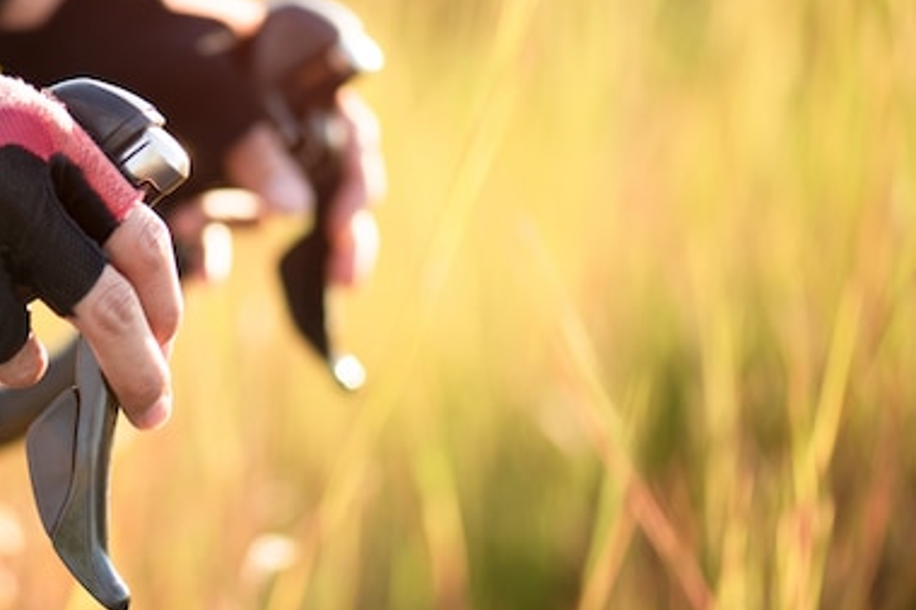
Next: overall length of the brake lever seen at (90, 399). 14.7 cm
Depth of the brake lever seen at (90, 399) from the viewer? 84.8 cm
